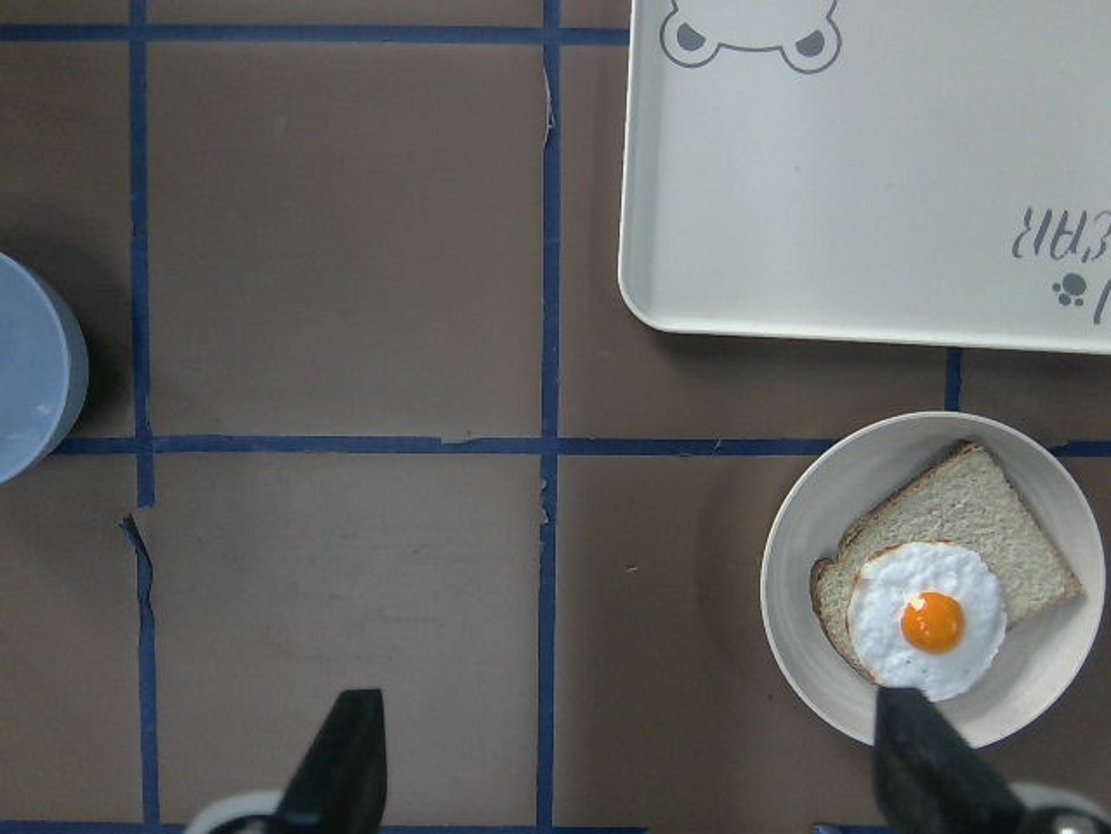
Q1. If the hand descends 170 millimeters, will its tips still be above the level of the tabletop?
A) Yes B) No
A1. A)

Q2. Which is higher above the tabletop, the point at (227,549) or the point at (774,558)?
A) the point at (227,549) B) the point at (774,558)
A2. B)

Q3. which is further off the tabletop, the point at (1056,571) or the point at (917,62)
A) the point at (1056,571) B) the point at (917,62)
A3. A)

